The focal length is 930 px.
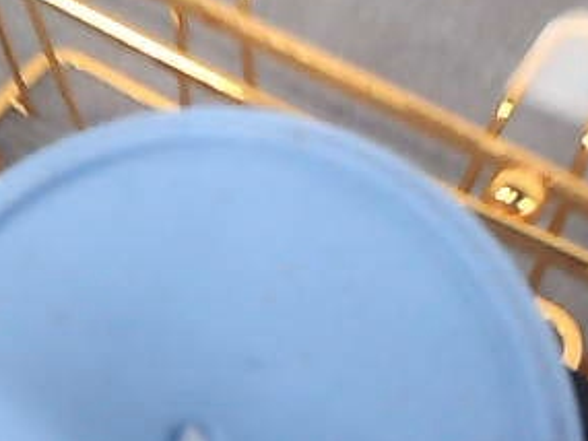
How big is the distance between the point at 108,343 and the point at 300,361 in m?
0.02

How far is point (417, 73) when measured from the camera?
1.179ft

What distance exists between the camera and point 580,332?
0.31 meters

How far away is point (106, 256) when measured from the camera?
80mm

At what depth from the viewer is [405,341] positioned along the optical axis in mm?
78

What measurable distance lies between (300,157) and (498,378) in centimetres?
2.5

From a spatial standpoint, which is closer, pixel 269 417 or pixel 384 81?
pixel 269 417

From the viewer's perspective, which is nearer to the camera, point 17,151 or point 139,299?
point 139,299

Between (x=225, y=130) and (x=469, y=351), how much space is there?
0.03m

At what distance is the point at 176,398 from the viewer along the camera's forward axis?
7.7 centimetres

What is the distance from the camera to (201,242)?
80mm

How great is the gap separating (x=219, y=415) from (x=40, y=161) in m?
0.03

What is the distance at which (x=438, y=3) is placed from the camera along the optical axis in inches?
14.80

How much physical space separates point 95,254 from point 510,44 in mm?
311

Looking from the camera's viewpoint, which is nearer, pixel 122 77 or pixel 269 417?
pixel 269 417

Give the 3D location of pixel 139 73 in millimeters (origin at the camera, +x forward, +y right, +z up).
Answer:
(362, -61, 58)

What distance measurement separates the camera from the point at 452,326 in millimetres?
78

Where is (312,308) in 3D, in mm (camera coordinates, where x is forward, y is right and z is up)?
(78, 2, -7)

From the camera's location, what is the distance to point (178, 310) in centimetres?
7.9

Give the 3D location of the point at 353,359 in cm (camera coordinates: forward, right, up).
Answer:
(7.7, 0.5, -1.1)
